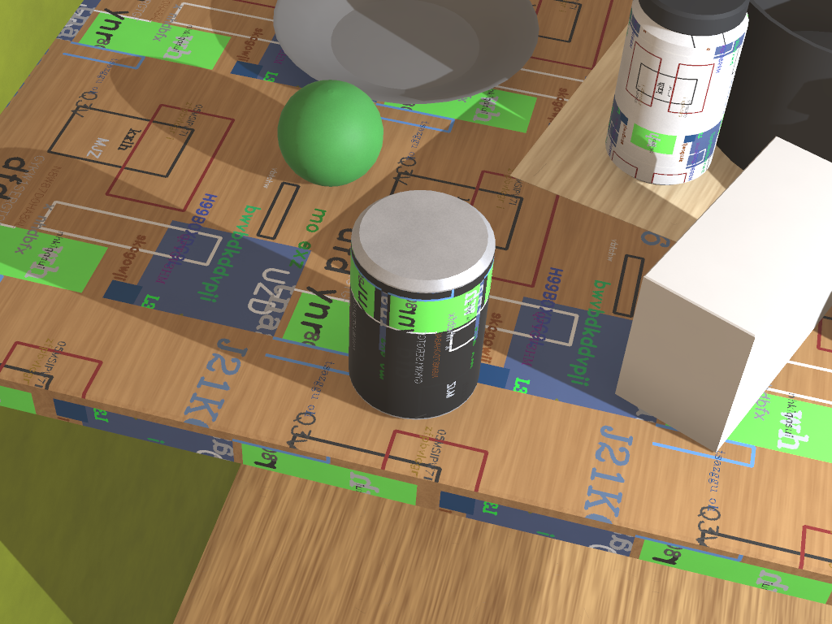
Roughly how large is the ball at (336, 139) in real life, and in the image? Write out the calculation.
Physical size ≈ 6.5 cm
Edge pixels: (292, 95), (367, 170)
Size in the image = √((367 - 292)² + (170 - 95)²) = 106 px
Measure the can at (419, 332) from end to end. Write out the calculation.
Physical size ≈ 12.6 cm
Edge pixels: (416, 419), (425, 190)
Size in the image = √((425 - 416)² + (419 - 190)²) = 229 px
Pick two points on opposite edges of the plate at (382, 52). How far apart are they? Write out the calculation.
Physical size ≈ 17.0 cm
Edge pixels: (284, 52), (532, 52)
Size in the image = 532 - 284 = 248 px
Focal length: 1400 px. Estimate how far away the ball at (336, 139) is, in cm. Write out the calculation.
Depth = focal length · physical size / size in the image = 1400 · 6.5 / 106 = 85.8 cm
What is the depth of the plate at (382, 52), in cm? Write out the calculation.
Depth = focal length · physical size / size in the image = 1400 · 17.0 / 248 = 96.0 cm
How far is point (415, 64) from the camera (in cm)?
98.0
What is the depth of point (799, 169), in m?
0.781
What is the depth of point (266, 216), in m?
0.874
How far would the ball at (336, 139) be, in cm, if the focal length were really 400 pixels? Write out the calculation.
Depth = focal length · physical size / size in the image = 400 · 6.5 / 106 = 24.5 cm
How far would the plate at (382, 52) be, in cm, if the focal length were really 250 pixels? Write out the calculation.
Depth = focal length · physical size / size in the image = 250 · 17.0 / 248 = 17.1 cm
